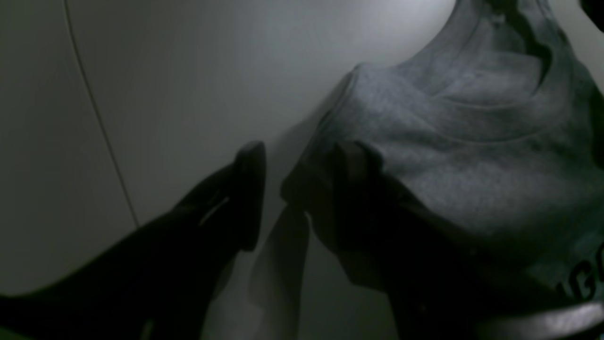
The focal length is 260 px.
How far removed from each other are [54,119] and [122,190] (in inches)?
1.60

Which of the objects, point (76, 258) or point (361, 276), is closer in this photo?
point (76, 258)

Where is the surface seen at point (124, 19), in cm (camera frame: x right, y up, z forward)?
(-8.5, 7.1, 11.8)

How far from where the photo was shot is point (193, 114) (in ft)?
0.41

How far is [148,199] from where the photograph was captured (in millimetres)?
120

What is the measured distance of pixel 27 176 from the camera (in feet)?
0.35

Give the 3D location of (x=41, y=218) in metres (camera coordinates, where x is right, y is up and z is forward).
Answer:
(-0.113, -0.019, 0.107)

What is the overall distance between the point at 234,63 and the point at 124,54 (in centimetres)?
4.9

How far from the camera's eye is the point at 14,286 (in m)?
0.10

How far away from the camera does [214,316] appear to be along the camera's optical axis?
12.8 cm

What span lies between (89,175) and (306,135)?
104mm

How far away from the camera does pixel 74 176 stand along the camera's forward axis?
0.11 metres

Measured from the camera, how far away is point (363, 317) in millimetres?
153

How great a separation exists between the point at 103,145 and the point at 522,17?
26.9cm

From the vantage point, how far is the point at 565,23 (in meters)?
0.21

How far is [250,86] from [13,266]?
129 mm

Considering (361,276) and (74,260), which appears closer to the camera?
(74,260)

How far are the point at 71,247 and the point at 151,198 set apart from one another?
3.7 centimetres

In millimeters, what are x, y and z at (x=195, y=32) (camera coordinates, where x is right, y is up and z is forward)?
(-56, 70, 127)

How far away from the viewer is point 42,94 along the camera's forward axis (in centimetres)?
10.8
